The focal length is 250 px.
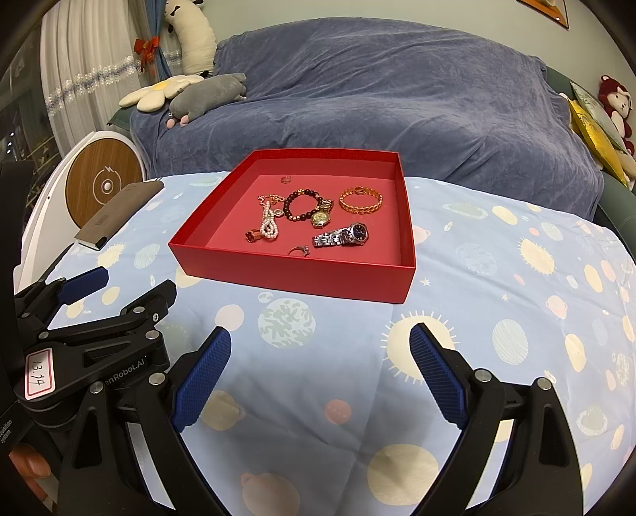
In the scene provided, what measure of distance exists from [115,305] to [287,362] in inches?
9.48

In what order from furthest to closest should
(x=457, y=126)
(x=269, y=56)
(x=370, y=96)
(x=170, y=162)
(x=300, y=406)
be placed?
1. (x=269, y=56)
2. (x=170, y=162)
3. (x=370, y=96)
4. (x=457, y=126)
5. (x=300, y=406)

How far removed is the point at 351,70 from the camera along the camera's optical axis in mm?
875

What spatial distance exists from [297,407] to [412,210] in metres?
0.27

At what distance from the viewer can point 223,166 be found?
0.89 meters

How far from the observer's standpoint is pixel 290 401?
0.16m

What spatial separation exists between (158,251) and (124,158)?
0.96 meters

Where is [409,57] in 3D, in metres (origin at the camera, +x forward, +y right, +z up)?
(0.797, 0.428, 0.940)

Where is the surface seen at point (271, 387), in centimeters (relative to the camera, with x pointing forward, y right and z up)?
(16.8, -3.6, -10.0)

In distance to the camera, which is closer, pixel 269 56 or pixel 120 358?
pixel 120 358

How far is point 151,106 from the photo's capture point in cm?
81.8

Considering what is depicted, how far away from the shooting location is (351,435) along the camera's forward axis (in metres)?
0.14

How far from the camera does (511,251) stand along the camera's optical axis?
24.3cm

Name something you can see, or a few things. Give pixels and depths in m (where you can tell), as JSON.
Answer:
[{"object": "dark bead bracelet", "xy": [301, 206]}, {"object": "small hoop", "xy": [286, 179]}, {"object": "silver watch", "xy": [342, 235], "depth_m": 0.266}, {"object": "gold bracelet", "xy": [361, 202]}, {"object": "dark notebook", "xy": [115, 210], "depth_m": 0.375}, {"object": "ring", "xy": [302, 248]}]

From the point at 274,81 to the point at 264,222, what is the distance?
117.4 cm

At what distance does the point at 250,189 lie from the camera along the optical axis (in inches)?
14.88

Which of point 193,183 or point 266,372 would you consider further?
point 193,183

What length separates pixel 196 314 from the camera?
0.22 metres
